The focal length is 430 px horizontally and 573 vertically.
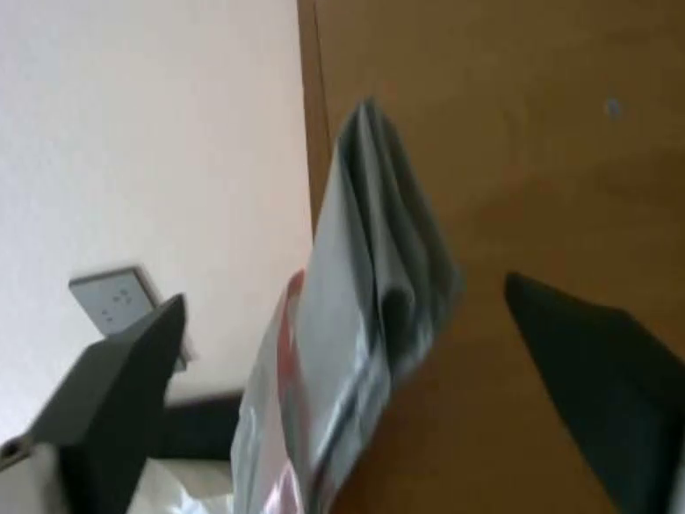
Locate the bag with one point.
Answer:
(370, 293)

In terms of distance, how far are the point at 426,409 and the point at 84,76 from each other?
0.350m

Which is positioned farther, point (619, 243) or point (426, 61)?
point (426, 61)

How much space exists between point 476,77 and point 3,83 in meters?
0.375

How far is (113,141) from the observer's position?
0.387 m

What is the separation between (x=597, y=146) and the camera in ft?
0.696

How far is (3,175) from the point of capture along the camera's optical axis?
1.286 ft

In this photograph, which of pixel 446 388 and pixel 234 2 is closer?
pixel 446 388

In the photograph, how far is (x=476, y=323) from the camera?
6.75 inches

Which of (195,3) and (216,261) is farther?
(216,261)

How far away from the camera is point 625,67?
9.43 inches

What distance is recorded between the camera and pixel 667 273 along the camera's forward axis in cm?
17.5

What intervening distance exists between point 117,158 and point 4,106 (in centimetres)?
9.5

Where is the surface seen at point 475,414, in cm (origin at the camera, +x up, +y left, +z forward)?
(-4.2, -4.7, 15.4)

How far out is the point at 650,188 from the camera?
7.76 inches

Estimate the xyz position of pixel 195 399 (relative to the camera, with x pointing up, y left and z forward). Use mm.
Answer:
(-171, 236, 670)

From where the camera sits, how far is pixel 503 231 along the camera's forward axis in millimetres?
192

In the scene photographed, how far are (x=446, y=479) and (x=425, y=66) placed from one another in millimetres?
182
